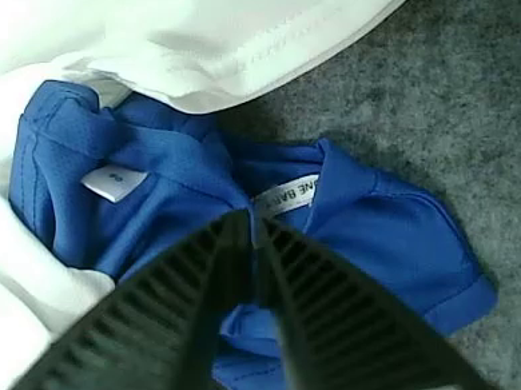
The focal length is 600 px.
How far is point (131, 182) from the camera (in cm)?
19.1
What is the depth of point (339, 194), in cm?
20.7
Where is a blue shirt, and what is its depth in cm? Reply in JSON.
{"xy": [380, 221], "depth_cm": 21.7}
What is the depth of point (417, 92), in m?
0.218
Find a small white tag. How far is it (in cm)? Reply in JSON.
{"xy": [112, 180], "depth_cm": 18.9}
